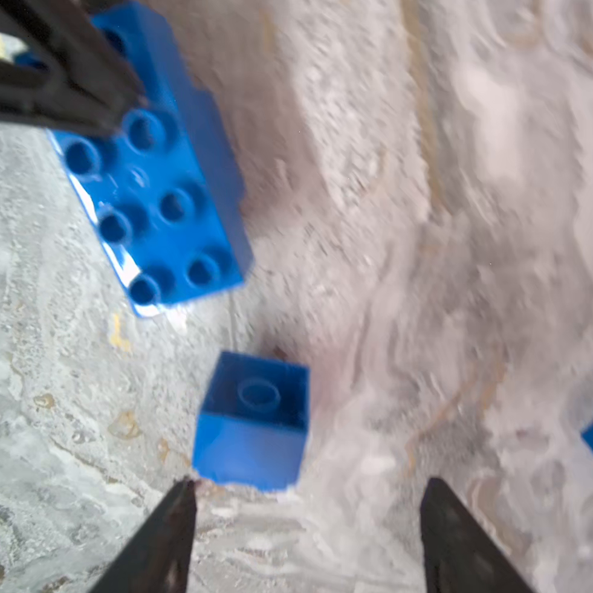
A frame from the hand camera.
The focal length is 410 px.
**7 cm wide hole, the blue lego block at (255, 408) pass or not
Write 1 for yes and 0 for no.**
1

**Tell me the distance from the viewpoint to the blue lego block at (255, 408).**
0.120 m

